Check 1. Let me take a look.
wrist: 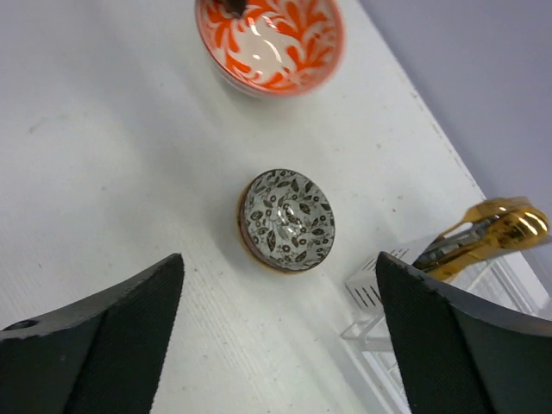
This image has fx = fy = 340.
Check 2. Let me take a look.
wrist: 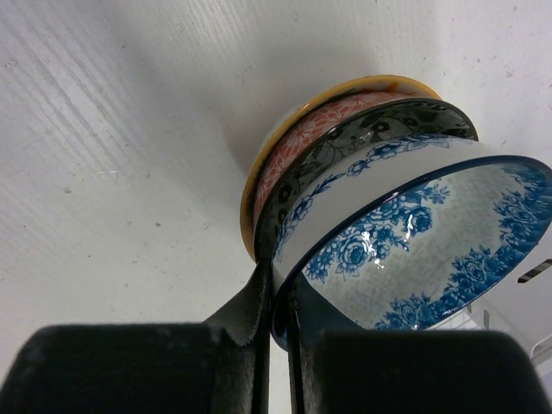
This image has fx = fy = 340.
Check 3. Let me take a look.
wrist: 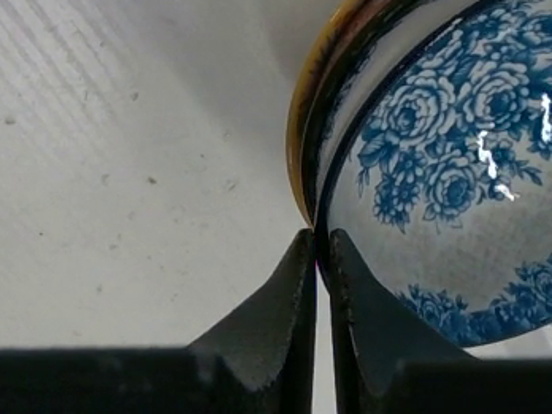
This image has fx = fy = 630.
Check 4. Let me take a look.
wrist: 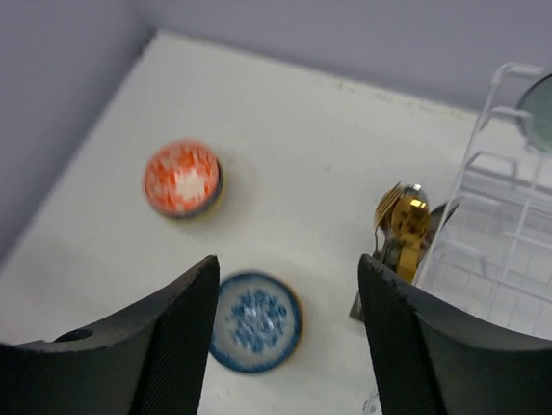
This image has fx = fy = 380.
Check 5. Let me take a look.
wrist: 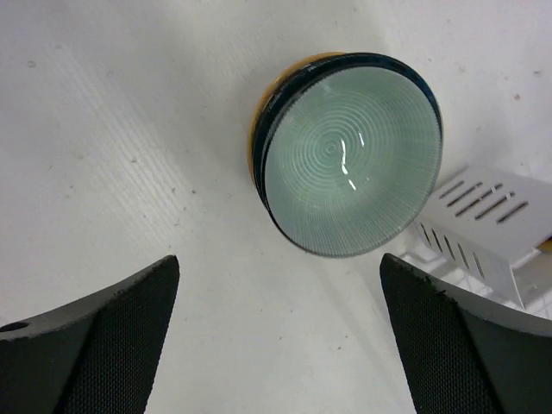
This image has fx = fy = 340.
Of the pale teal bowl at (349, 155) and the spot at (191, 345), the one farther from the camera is the spot at (191, 345).
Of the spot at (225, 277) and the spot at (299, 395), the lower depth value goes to the spot at (225, 277).
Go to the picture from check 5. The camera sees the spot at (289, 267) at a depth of 32 cm.
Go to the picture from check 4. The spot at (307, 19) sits 57 cm from the camera.
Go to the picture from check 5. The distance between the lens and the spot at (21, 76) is 22 cm.
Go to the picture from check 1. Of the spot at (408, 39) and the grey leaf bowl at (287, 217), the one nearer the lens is the grey leaf bowl at (287, 217).
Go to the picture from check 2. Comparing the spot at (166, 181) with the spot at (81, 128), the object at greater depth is the spot at (166, 181).
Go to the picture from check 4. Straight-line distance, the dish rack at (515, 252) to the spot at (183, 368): 50 cm.
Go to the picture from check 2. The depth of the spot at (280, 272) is 11 cm.
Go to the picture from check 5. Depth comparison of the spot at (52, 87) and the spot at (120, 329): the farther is the spot at (52, 87).
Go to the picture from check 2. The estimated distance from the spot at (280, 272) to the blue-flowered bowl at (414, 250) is 9 cm.
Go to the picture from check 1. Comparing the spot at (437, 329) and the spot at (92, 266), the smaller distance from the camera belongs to the spot at (437, 329).
